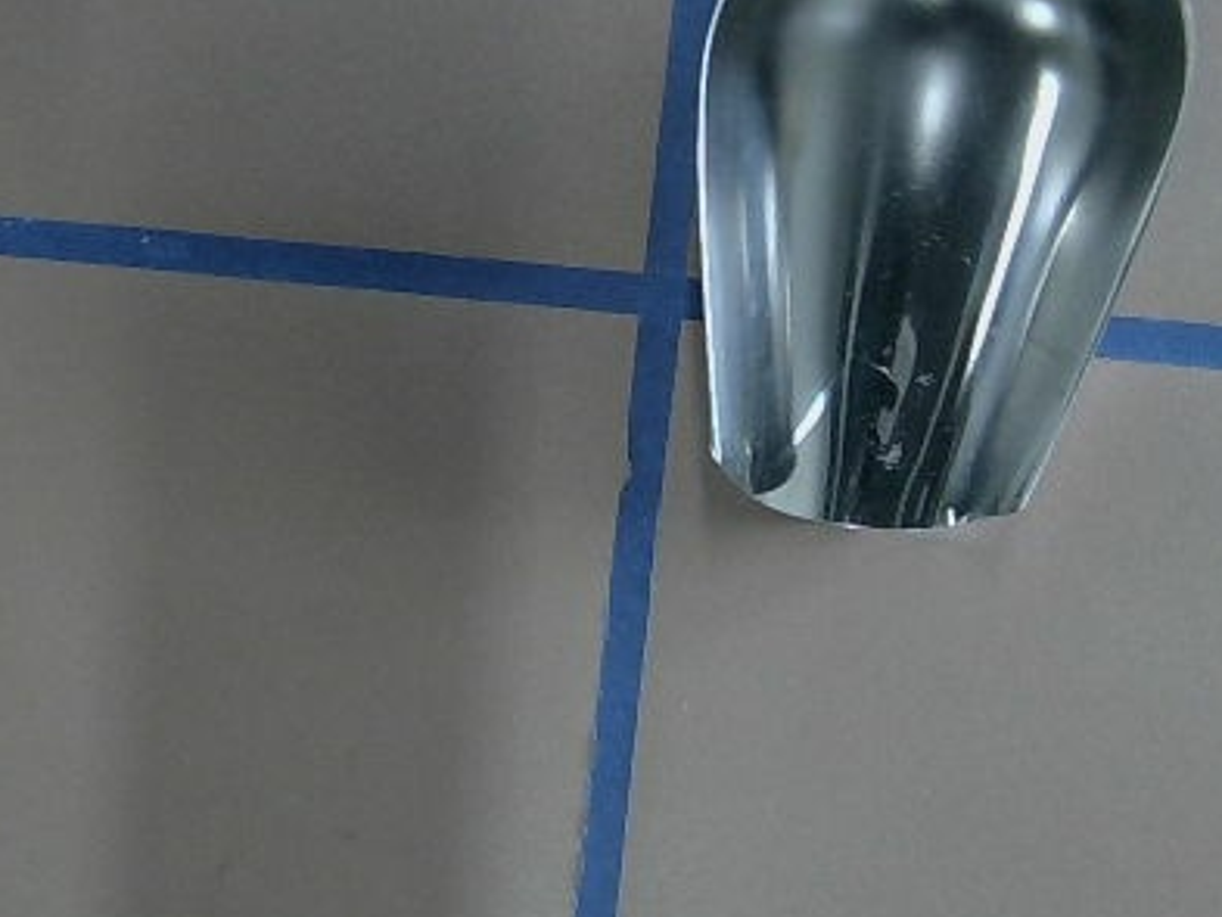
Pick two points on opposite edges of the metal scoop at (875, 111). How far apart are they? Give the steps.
Actual size ≈ 9.6 cm
Opposite edges: (701, 111), (1180, 111)
Size in pixels = 1180 − 701 = 479 px
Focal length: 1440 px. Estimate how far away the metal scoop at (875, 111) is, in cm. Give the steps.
Depth = focal length × actual size ÷ size in pixels = 1440 × 9.6 ÷ 479 = 28.9 cm
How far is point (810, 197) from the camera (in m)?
0.307
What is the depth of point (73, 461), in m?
0.356
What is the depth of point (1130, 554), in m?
0.332
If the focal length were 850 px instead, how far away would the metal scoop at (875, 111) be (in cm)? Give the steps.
Depth = focal length × actual size ÷ size in pixels = 850 × 9.6 ÷ 479 = 17.0 cm
